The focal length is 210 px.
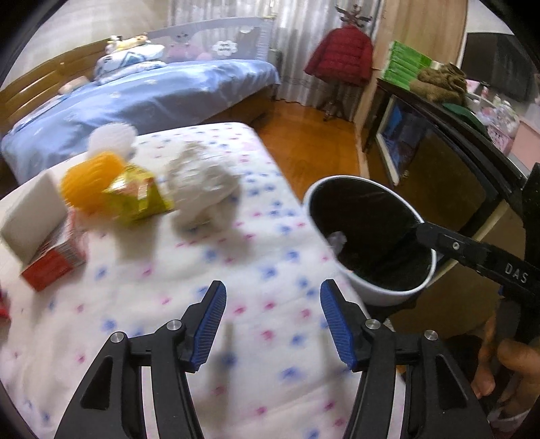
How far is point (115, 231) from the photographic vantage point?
160mm

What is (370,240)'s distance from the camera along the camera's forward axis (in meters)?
0.35

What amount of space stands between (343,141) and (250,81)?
0.92 m

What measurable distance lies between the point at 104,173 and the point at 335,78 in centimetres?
215.8

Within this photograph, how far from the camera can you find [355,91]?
1774mm

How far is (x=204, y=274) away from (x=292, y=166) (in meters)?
1.11

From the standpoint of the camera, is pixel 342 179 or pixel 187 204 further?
pixel 342 179

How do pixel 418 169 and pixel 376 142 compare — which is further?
pixel 376 142

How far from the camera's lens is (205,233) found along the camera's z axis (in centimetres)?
17.4

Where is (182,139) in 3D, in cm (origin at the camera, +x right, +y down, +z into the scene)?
(-14.1, -14.3, 27.8)

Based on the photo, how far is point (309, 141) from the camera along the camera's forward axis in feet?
4.75

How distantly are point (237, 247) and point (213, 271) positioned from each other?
29 millimetres

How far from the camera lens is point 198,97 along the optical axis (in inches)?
26.29

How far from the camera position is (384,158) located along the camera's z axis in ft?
2.69

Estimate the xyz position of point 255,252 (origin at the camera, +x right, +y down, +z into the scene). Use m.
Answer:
(-0.014, 0.017, 0.169)

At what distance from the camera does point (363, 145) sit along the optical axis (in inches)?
45.06

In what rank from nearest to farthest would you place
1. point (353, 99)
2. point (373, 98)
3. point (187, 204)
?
point (187, 204) → point (373, 98) → point (353, 99)

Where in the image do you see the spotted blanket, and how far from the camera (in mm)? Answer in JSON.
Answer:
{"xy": [257, 270], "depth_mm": 159}
